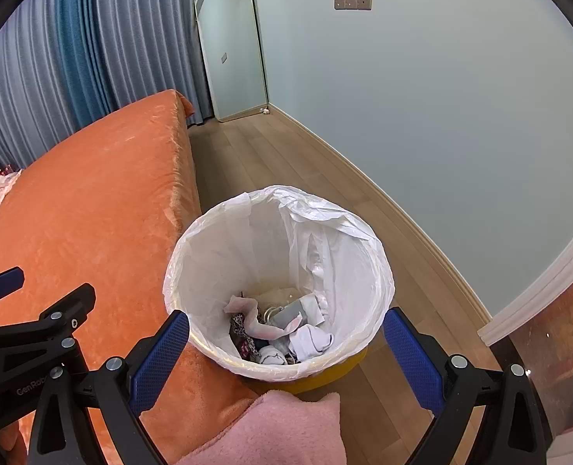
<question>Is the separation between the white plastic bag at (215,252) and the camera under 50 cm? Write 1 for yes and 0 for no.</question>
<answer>1</answer>
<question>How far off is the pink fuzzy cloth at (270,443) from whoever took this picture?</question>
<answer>Its depth is about 15.3 cm.</answer>
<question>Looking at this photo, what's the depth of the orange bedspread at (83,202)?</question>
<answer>Depth: 45.8 cm.</answer>
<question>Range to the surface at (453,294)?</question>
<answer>Roughly 75.3 cm.</answer>
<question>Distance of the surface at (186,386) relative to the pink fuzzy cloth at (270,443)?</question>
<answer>11.0 cm</answer>
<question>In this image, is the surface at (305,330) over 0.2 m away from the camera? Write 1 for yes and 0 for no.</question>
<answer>1</answer>
